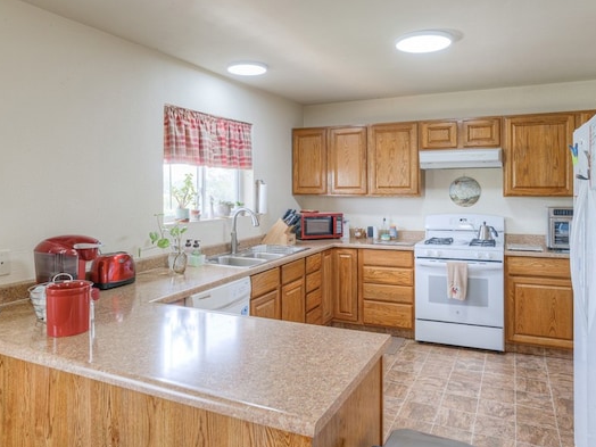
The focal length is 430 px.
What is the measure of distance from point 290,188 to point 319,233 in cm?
64

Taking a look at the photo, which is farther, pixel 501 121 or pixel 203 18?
pixel 501 121

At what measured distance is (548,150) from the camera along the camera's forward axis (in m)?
3.67

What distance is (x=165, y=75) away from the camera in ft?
9.83

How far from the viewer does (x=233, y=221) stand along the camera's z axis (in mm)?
3635

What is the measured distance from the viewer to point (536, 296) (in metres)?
3.54

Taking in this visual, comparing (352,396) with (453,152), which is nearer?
(352,396)

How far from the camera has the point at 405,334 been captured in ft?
13.6

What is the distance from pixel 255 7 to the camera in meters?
2.23

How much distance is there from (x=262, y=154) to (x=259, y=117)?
344mm

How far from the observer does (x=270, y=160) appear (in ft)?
14.1

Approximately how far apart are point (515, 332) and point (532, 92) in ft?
7.21

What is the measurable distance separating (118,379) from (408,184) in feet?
11.4

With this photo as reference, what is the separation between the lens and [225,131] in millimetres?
3622

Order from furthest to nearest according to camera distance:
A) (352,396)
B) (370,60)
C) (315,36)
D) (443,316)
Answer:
(443,316) > (370,60) > (315,36) > (352,396)

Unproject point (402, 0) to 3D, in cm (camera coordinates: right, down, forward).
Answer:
(52, -111, 214)

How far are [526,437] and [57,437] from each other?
2355 mm

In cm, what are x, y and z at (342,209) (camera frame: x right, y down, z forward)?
(51, -15, 486)

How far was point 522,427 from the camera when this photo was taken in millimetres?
2520

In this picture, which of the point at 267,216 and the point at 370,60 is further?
the point at 267,216

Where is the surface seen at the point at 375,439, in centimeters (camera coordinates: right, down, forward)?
(27, 74, 148)

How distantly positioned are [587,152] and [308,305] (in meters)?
2.47

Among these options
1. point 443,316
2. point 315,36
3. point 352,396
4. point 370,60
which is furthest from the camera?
point 443,316
